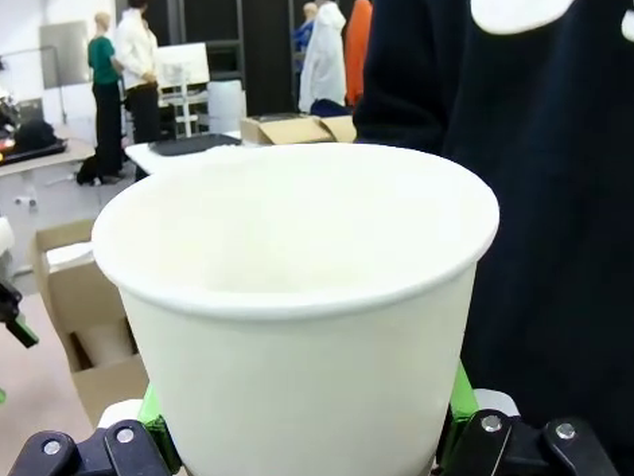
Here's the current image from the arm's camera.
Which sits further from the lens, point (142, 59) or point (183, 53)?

Point (183, 53).

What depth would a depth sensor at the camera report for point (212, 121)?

4.67 m.

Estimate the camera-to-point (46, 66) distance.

5.14 m.

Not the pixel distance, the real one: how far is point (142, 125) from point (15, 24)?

2.74 m.

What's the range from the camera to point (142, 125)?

4.00 m.

